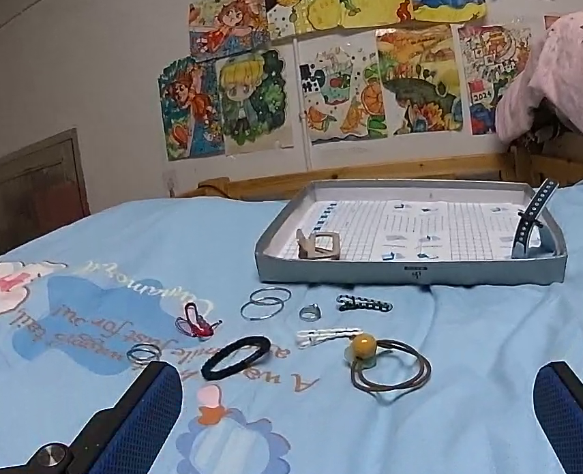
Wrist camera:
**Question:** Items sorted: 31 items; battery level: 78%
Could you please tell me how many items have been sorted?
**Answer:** 31 items

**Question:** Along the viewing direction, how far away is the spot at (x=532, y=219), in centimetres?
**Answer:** 37.6 cm

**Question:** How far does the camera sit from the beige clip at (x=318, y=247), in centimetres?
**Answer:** 49.6 cm

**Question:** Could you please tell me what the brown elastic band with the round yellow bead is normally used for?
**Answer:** Tying up hair

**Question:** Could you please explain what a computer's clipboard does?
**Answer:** It temporarily holds text or other data that you have copied or cut so you can paste it elsewhere.

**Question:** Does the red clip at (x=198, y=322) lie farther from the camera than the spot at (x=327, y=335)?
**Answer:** yes

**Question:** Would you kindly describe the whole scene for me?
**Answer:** Several small hair accessories and rings or bands are spread over a light blue printed bed cover. Behind them is a shallow tray holding a couple of clips, and colourful drawings hang on the wall beyond the bed. Parts of the gripper show at the lower edges of the photo.

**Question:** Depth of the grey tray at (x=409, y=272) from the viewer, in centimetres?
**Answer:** 41.8 cm

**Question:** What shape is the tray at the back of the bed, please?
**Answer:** The tray is rectangular, with slightly rounded corners.

